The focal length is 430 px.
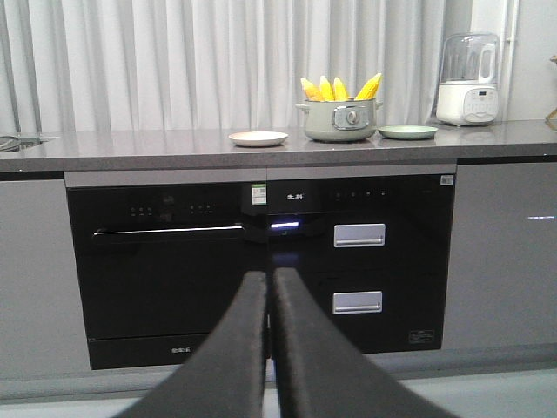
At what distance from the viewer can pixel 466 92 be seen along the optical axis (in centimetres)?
169.1

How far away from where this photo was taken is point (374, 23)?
180.7 cm

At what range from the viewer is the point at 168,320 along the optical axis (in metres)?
1.386

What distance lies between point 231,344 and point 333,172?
1.251 meters

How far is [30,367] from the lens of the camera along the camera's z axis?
1386 millimetres

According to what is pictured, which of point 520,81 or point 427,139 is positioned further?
point 520,81

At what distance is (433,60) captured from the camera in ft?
6.060

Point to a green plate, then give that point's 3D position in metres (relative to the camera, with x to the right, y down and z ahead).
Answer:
(407, 132), at (0.453, -0.185, 1.412)

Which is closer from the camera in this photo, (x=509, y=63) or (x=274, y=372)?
(x=274, y=372)

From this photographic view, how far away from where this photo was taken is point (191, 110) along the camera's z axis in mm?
1859

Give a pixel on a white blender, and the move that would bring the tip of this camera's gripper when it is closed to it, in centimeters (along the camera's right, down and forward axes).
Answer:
(468, 81), offset (79.1, -45.8, 160.1)

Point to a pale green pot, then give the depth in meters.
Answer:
(339, 122), 1.351 meters

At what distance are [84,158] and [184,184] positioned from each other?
287 millimetres

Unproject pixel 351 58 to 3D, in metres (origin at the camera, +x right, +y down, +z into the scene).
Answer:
(0.345, -0.548, 1.816)

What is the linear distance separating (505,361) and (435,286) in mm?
420

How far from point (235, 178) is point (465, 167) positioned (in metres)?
0.705

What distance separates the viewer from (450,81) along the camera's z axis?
1.785 m

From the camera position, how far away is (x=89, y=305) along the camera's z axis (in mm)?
1343

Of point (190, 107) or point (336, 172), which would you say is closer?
point (336, 172)

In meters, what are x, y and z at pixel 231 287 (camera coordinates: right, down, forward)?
(-0.121, 0.314, 1.375)

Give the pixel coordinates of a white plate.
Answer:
[259, 138]
